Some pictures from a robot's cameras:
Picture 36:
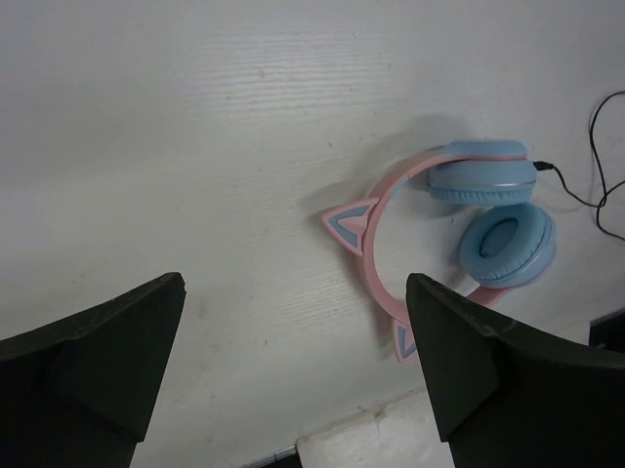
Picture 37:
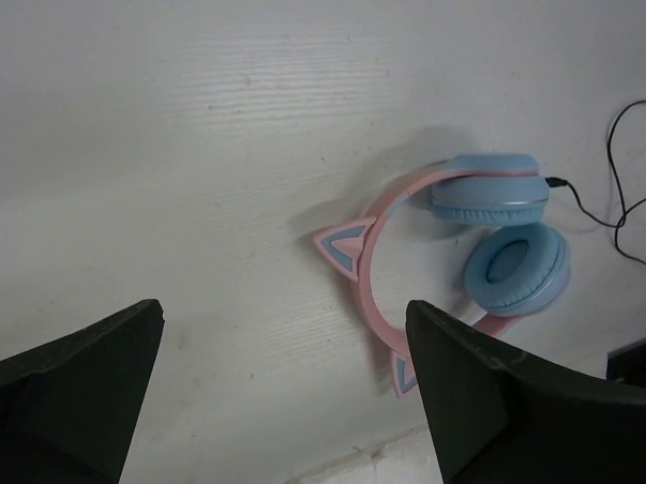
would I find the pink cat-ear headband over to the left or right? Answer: right
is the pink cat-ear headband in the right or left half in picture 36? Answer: right
